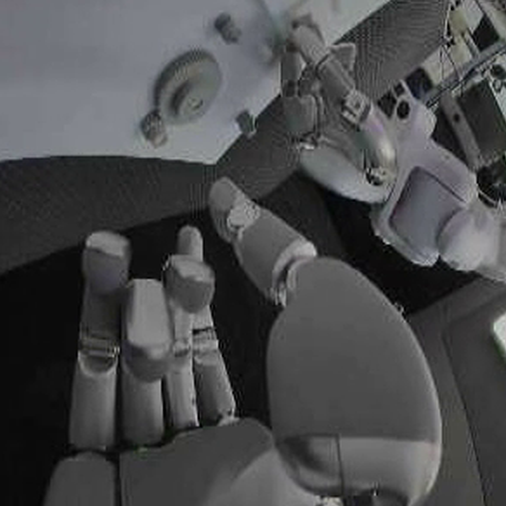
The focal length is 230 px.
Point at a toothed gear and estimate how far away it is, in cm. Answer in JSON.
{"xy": [188, 87], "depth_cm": 14.9}
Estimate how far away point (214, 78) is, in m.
0.160
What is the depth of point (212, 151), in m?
0.298
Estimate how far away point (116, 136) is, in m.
0.164
